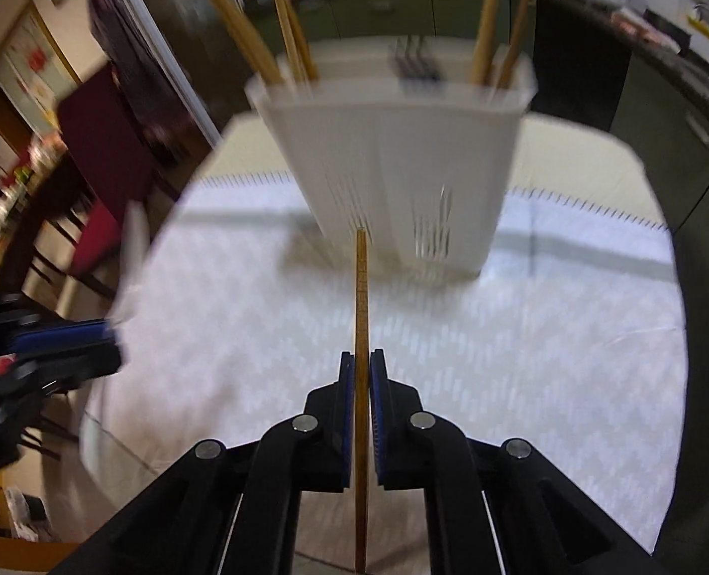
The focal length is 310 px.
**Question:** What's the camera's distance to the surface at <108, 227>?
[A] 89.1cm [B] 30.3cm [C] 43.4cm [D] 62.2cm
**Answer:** [A]

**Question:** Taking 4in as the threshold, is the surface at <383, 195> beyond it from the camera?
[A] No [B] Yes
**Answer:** [B]

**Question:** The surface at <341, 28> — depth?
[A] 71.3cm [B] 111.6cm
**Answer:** [B]

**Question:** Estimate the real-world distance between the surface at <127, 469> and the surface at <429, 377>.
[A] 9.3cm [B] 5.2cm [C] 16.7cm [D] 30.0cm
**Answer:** [D]

